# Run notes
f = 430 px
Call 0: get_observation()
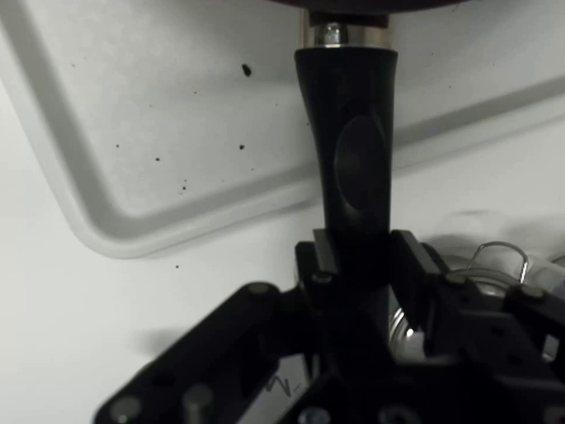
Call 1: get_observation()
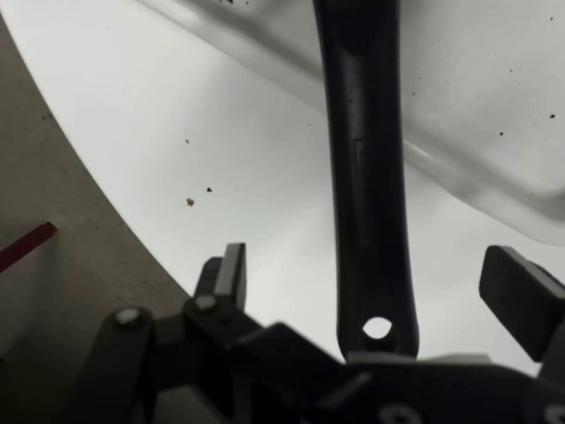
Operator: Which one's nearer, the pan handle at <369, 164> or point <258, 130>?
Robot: the pan handle at <369, 164>
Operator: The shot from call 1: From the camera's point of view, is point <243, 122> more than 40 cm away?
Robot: no
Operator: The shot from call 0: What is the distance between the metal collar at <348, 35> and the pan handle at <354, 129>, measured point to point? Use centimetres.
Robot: approximately 3.3 cm
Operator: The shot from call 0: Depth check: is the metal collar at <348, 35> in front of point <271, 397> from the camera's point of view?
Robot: yes
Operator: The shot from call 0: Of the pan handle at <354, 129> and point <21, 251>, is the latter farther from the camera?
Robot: yes
